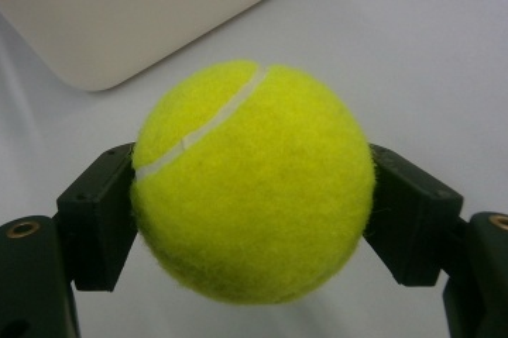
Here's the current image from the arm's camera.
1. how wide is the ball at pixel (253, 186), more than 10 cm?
no
